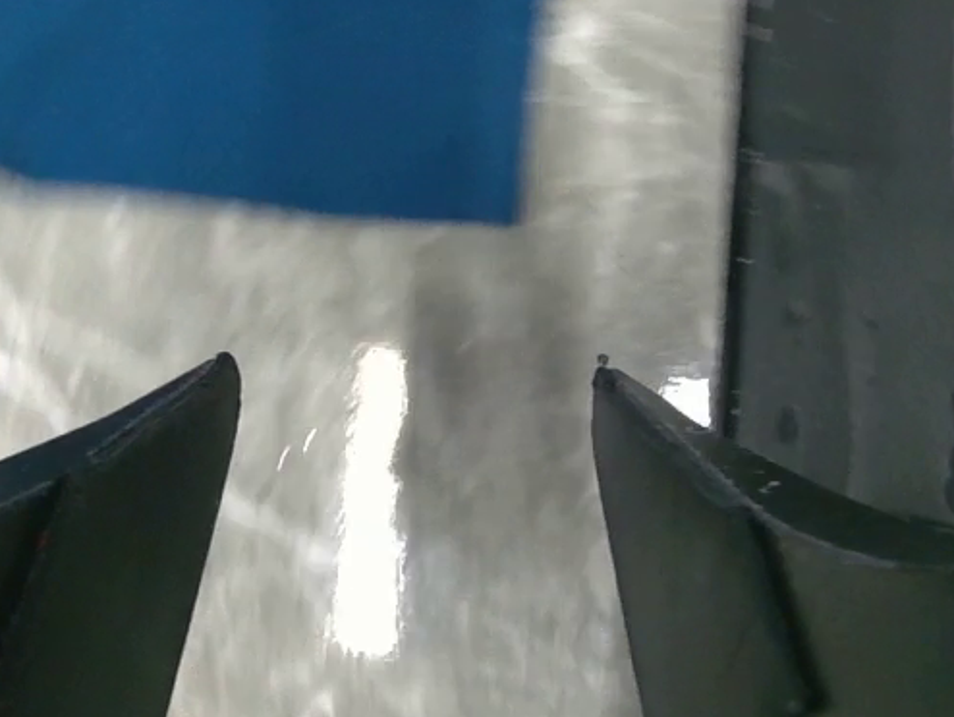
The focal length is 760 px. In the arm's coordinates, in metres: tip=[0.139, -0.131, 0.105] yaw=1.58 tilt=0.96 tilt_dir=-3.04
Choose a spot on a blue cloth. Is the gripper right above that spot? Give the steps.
Blue cloth: pixel (259, 12)
Where the gripper would land: (464, 370)
Offset right in the image ≈ -0.071 m
Offset up in the image ≈ 0.120 m
Image right, in the arm's axes = (cos(yaw), sin(yaw)) = (cos(1.58), sin(1.58)) = (-0.009, 1.000)
Image up, in the arm's axes = (-sin(yaw), cos(yaw)) = (-1.000, -0.009)
Move = offset right * image right + offset up * image up = -0.071 * (-0.009, 1.000) + 0.120 * (-1.000, -0.009) = (-0.119, -0.072) m
Goal = tip + move = (0.139, -0.131) + (-0.119, -0.072) = (0.020, -0.203) m
Length of the move = sqrt((-0.119)^2 + (-0.072)^2) = 0.139 m
Lined up (within 0.02 m)? 0.139 >= 0.02, so no
